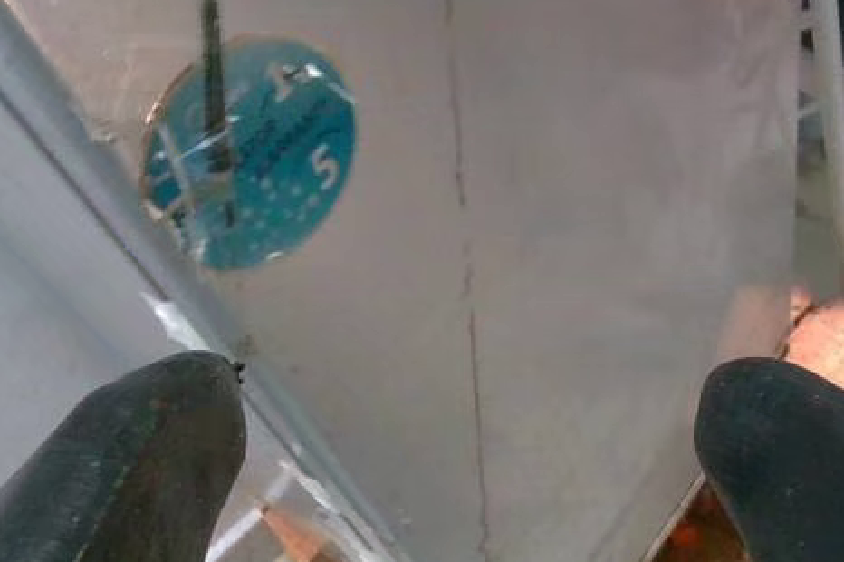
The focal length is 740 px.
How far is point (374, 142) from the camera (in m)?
0.256
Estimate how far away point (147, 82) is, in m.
0.196
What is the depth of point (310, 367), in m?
0.275
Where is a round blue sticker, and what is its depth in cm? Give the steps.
Position in the image: (252, 149)
Endpoints: (171, 229), (332, 67)
Size in pixels = √((332 − 171)² + (229 − 67)²) = 228 px
Physical size ≈ 7.2 cm
Distance = focal length × physical size / size in pixels = 740 × 7.2 / 228 = 23.4 cm
